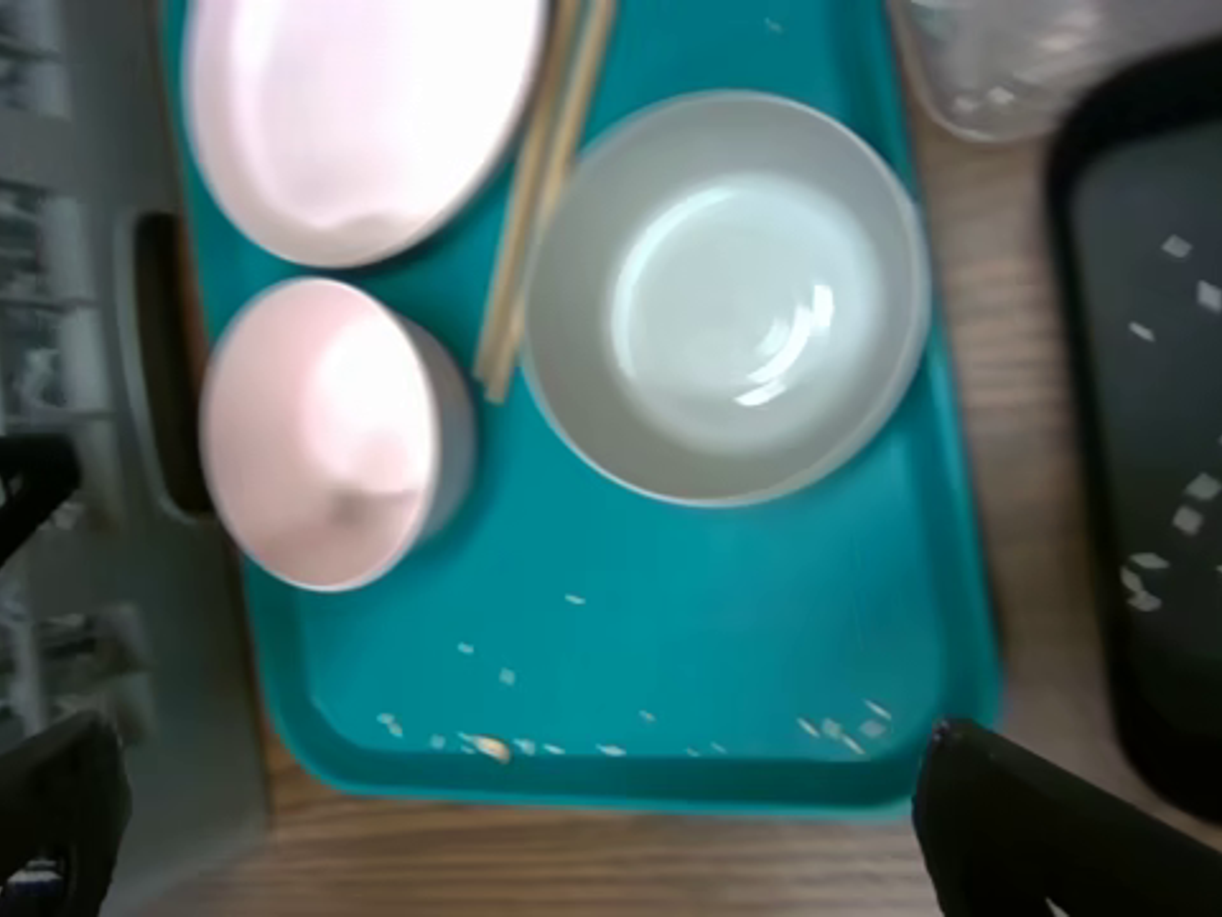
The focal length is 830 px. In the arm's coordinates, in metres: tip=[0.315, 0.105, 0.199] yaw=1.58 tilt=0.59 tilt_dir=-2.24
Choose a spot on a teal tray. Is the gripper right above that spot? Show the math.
Teal tray: at (691, 627)
Spot straight below the gripper: (804, 521)
Gap right in the image ≈ -0.037 m
Gap up in the image ≈ -0.041 m
Image right, in the arm's axes = (cos(yaw), sin(yaw)) = (cos(1.58), sin(1.58)) = (-0.009, 1.000)
Image up, in the arm's axes = (-sin(yaw), cos(yaw)) = (-1.000, -0.009)
Move = gap right * image right + gap up * image up = -0.037 * (-0.009, 1.000) + (-0.041) * (-1.000, -0.009) = (0.041, -0.037) m
Goal = tip + move = (0.315, 0.105) + (0.041, -0.037) = (0.356, 0.068) m
Length of the move = sqrt(0.041^2 + (-0.037)^2) = 0.055 m
Lined up (within 0.02 m)? 0.055 >= 0.02, so no
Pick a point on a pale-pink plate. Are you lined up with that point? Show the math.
Pale-pink plate: at (357, 98)
Spot straight below the gripper: (804, 521)
Gap right in the image ≈ -0.190 m
Gap up in the image ≈ 0.170 m
Image right, in the arm's axes = (cos(yaw), sin(yaw)) = (cos(1.58), sin(1.58)) = (-0.009, 1.000)
Image up, in the arm's axes = (-sin(yaw), cos(yaw)) = (-1.000, -0.009)
Move = gap right * image right + gap up * image up = -0.190 * (-0.009, 1.000) + 0.170 * (-1.000, -0.009) = (-0.168, -0.192) m
Goal = tip + move = (0.315, 0.105) + (-0.168, -0.192) = (0.147, -0.087) m
Length of the move = sqrt((-0.168)^2 + (-0.192)^2) = 0.255 m
Lined up (within 0.02 m)? 0.255 >= 0.02, so no
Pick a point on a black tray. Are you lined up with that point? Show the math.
Black tray: at (1195, 156)
Spot straight below the gripper: (804, 521)
Gap right in the image ≈ 0.098 m
Gap up in the image ≈ 0.107 m
Image right, in the arm's axes = (cos(yaw), sin(yaw)) = (cos(1.58), sin(1.58)) = (-0.009, 1.000)
Image up, in the arm's axes = (-sin(yaw), cos(yaw)) = (-1.000, -0.009)
Move = gap right * image right + gap up * image up = 0.098 * (-0.009, 1.000) + 0.107 * (-1.000, -0.009) = (-0.108, 0.097) m
Goal = tip + move = (0.315, 0.105) + (-0.108, 0.097) = (0.207, 0.202) m
Length of the move = sqrt((-0.108)^2 + 0.097^2) = 0.145 m
Lined up (within 0.02 m)? 0.145 >= 0.02, so no
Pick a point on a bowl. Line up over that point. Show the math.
Bowl: at (731, 284)
Spot straight below the gripper: (804, 521)
Gap right in the image ≈ -0.025 m
Gap up in the image ≈ 0.080 m
Image right, in the arm's axes = (cos(yaw), sin(yaw)) = (cos(1.58), sin(1.58)) = (-0.009, 1.000)
Image up, in the arm's axes = (-sin(yaw), cos(yaw)) = (-1.000, -0.009)
Move = gap right * image right + gap up * image up = -0.025 * (-0.009, 1.000) + 0.080 * (-1.000, -0.009) = (-0.080, -0.026) m
Goal = tip + move = (0.315, 0.105) + (-0.080, -0.026) = (0.235, 0.079) m
Length of the move = sqrt((-0.080)^2 + (-0.026)^2) = 0.084 m
Lined up before the move (within 0.02 m)? 0.084 >= 0.02, so no
